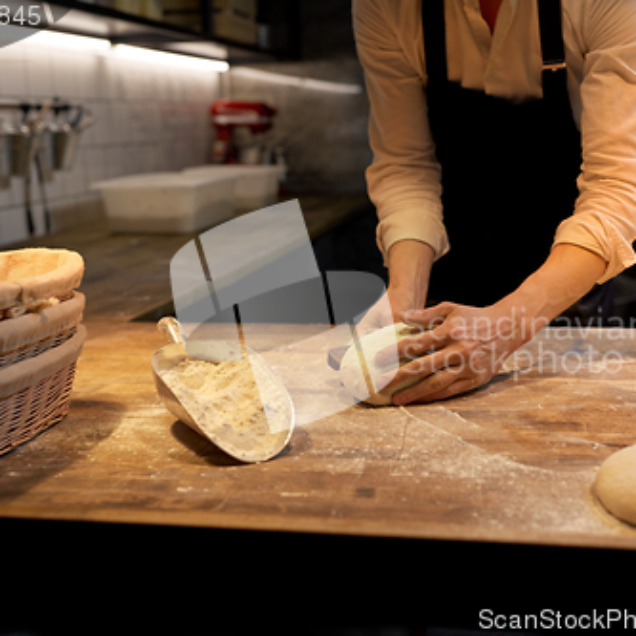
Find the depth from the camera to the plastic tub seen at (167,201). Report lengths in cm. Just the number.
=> 252.2
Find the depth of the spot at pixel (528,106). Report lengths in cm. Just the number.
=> 167.7
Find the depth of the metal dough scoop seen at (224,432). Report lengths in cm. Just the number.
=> 123.8
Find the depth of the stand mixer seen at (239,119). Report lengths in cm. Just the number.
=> 337.6
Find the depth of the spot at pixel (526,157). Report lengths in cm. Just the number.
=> 172.6
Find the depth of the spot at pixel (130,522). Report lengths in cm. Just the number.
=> 111.6
